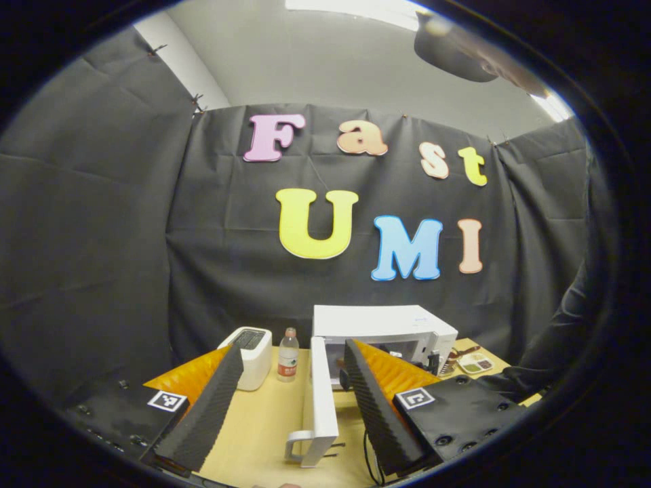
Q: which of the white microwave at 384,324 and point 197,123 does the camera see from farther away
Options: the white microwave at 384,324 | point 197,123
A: point 197,123
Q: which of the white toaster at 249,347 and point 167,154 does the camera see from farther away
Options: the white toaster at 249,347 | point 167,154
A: point 167,154
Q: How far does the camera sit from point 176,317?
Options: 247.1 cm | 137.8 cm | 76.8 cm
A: 76.8 cm
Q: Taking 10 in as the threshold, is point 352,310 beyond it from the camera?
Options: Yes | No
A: Yes
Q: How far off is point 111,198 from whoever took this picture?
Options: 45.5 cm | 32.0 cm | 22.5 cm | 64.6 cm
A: 45.5 cm
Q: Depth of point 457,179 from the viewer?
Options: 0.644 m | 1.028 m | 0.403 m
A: 1.028 m
